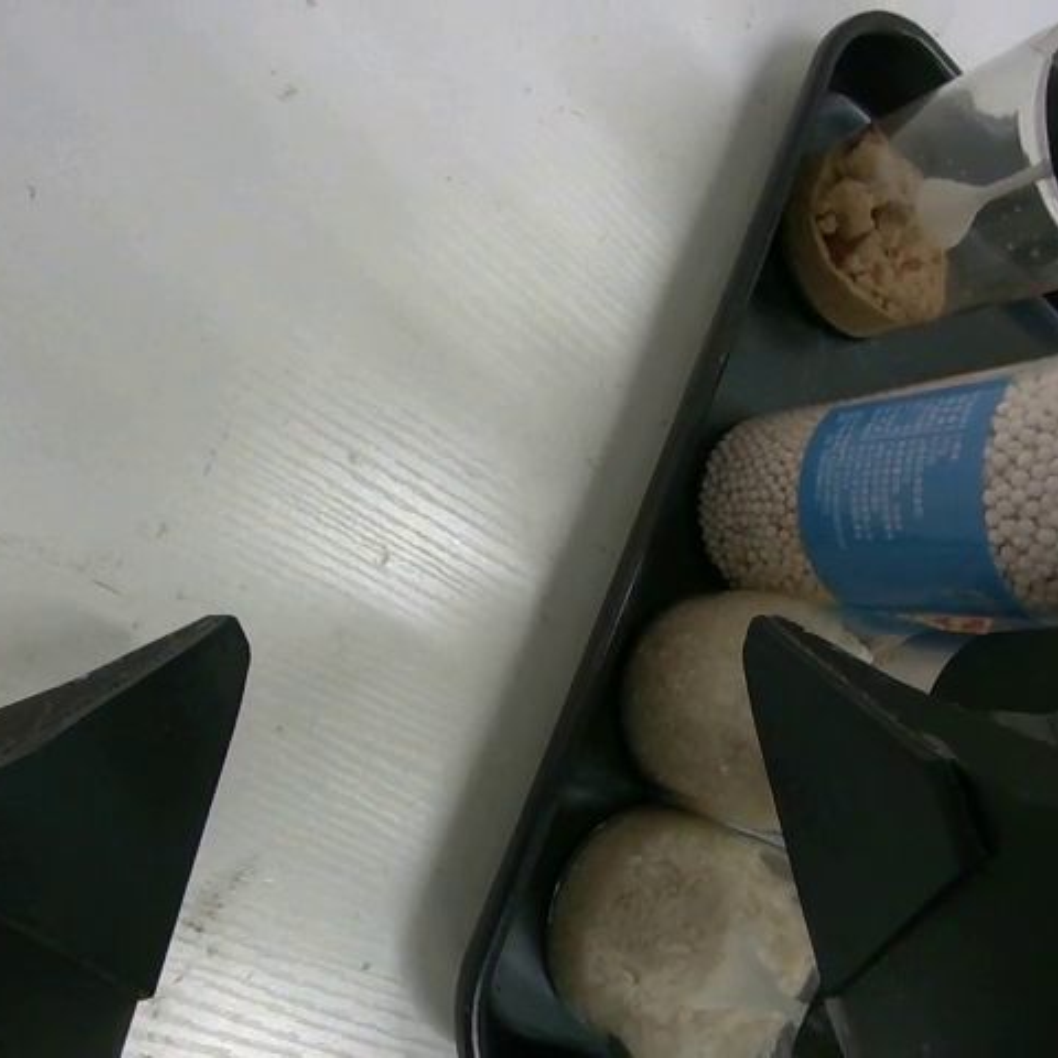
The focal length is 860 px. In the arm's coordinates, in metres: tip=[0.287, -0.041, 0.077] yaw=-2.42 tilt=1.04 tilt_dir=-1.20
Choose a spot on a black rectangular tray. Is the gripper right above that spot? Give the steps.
Black rectangular tray: pixel (768, 358)
Where the gripper would land: (364, 627)
Offset right in the picture ≈ 0.131 m
Offset up in the picture ≈ 0.082 m
Picture right, in the arm's axes = (cos(yaw), sin(yaw)) = (cos(-2.42), sin(-2.42)) = (-0.751, -0.661)
Picture up, in the arm's axes = (-sin(yaw), cos(yaw)) = (0.661, -0.751)
Move = offset right × picture right + offset up × picture up = 0.131 × (-0.751, -0.661) + 0.082 × (0.661, -0.751) = (-0.044, -0.148) m
Target = tip + move = (0.287, -0.041) + (-0.044, -0.148) = (0.243, -0.189) m
Length of the move = √((-0.044)² + (-0.148)²) = 0.154 m
Lined up (within 0.02 m)? 0.154 ≥ 0.02, so no
